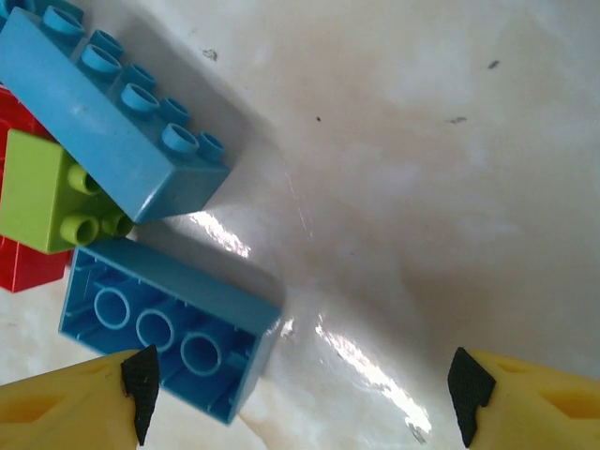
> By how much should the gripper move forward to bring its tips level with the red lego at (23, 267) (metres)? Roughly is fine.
I'd say 0.04 m.
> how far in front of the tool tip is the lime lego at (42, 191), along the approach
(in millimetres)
Close to 28 mm.
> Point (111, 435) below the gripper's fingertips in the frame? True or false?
True.
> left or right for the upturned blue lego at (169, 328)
Left!
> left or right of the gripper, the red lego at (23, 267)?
Left, that's it.
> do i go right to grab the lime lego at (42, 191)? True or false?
False
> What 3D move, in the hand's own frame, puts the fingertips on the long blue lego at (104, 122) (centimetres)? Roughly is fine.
It's 5 cm left, 6 cm up and 3 cm forward in the gripper's frame.
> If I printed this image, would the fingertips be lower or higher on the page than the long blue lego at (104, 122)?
The fingertips are lower in the image.
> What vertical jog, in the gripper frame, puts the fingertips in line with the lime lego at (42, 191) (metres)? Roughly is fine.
For the arm to point straight at the lime lego at (42, 191), its up/down shift in the gripper's frame is 0.04 m up.
